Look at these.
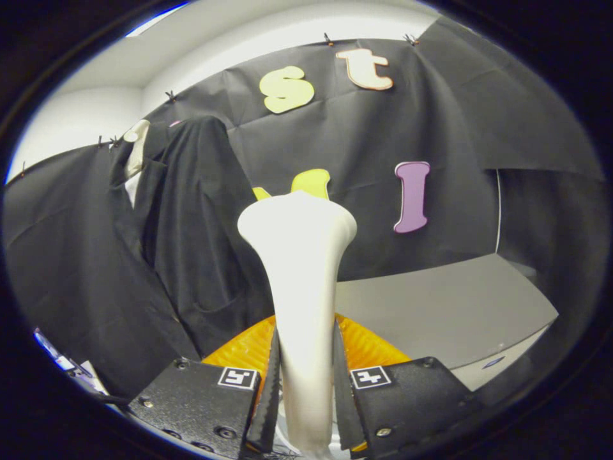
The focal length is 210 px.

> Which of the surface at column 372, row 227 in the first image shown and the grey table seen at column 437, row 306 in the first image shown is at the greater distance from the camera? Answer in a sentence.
Of the two, the surface at column 372, row 227 in the first image shown and the grey table seen at column 437, row 306 in the first image shown, the farther is the surface at column 372, row 227 in the first image shown.
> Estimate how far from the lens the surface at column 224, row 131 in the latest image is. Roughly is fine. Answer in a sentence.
The picture puts the surface at column 224, row 131 in the latest image at a depth of 31 centimeters.
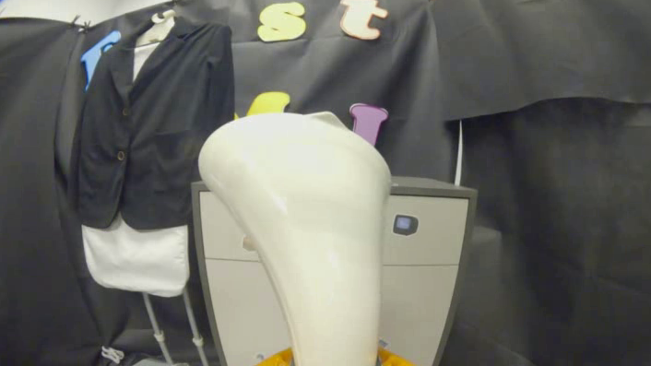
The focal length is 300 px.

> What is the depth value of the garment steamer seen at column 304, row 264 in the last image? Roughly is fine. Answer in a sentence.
The camera sees the garment steamer seen at column 304, row 264 in the last image at a depth of 12 centimeters.
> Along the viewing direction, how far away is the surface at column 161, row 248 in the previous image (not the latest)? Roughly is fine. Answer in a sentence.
The surface at column 161, row 248 in the previous image (not the latest) sits 32 centimeters from the camera.
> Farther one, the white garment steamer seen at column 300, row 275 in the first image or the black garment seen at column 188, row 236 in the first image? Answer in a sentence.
Between the white garment steamer seen at column 300, row 275 in the first image and the black garment seen at column 188, row 236 in the first image, the greater distance from the camera belongs to the black garment.
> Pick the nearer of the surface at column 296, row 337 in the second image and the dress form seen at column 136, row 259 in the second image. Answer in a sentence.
In the comparison between the surface at column 296, row 337 in the second image and the dress form seen at column 136, row 259 in the second image, the closer to the camera is the surface at column 296, row 337 in the second image.
